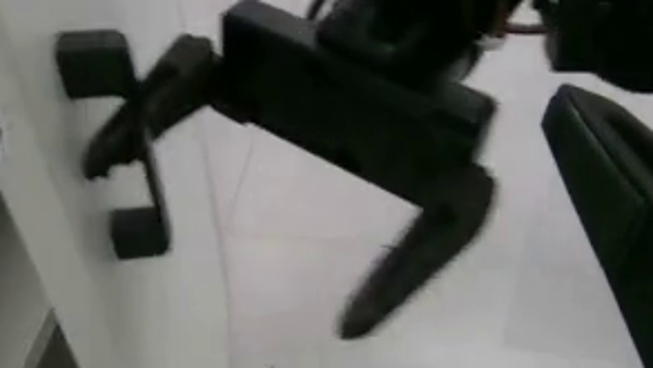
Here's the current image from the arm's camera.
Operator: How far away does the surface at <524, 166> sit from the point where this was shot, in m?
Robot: 1.130 m.
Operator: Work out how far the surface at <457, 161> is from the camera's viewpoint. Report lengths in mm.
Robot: 294 mm.
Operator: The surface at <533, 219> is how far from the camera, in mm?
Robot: 1063 mm.
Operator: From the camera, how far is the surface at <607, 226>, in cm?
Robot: 11.7 cm.
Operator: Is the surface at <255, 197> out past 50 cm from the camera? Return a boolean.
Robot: True
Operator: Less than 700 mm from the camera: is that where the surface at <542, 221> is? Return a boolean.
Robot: False
